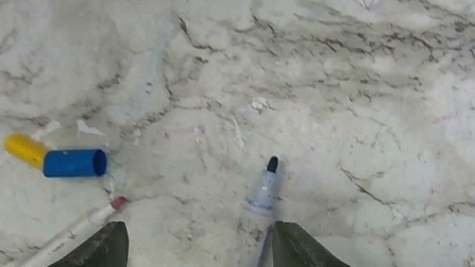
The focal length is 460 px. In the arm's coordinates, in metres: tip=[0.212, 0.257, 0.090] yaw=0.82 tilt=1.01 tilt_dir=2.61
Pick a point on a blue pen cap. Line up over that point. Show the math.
Blue pen cap: at (67, 162)
Spot straight below the gripper: (252, 227)
Error right in the picture ≈ -0.098 m
Error up in the picture ≈ 0.035 m
Picture right, in the arm's axes = (cos(yaw), sin(yaw)) = (cos(0.82), sin(0.82)) = (0.682, 0.731)
Picture up, in the arm's axes = (-sin(yaw), cos(yaw)) = (-0.731, 0.682)
Move = error right × picture right + error up × picture up = -0.098 × (0.682, 0.731) + 0.035 × (-0.731, 0.682) = (-0.092, -0.048) m
Target = tip + move = (0.212, 0.257) + (-0.092, -0.048) = (0.120, 0.209) m
Distance to move = √((-0.092)² + (-0.048)²) = 0.104 m
Lined up before moving (within 0.02 m)? 0.104 ≥ 0.02, so no
